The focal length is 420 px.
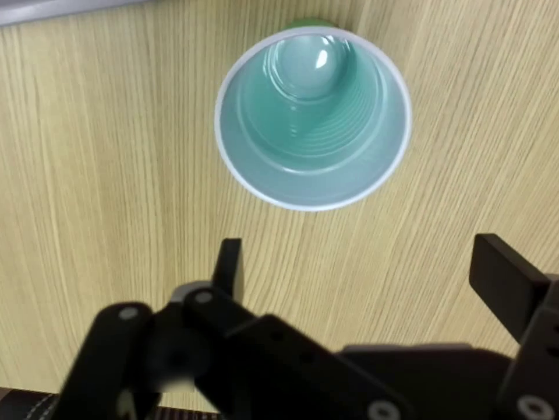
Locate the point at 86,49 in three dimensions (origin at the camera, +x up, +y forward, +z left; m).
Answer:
(0.114, 0.301, 0.138)

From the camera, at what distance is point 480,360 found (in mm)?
90

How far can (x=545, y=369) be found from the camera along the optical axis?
0.08 meters

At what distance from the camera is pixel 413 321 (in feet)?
1.44

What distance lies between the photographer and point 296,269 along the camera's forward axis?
0.41 metres

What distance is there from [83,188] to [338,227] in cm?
22.5

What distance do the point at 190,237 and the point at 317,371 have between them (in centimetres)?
32.5

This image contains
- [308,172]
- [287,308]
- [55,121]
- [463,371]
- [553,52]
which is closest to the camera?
[463,371]

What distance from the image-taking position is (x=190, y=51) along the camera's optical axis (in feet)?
0.98

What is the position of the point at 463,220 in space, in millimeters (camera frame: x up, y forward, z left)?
(-9, 366, -158)

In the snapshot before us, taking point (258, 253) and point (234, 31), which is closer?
point (234, 31)

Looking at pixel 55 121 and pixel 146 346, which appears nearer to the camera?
pixel 146 346

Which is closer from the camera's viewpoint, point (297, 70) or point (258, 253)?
point (297, 70)

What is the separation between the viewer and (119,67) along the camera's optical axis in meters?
0.31

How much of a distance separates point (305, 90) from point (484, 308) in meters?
0.29

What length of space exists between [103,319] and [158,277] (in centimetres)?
33.3

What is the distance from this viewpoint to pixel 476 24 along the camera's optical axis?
27.9 centimetres

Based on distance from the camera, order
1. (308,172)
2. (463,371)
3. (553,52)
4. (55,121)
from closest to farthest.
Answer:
(463,371), (308,172), (553,52), (55,121)

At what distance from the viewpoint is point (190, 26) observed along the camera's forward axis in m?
0.29

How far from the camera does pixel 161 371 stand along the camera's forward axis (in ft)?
0.33

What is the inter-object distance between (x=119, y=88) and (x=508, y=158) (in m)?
0.30

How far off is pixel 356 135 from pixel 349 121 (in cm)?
1.9

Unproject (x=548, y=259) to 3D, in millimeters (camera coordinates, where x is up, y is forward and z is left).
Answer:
(-44, 385, -242)
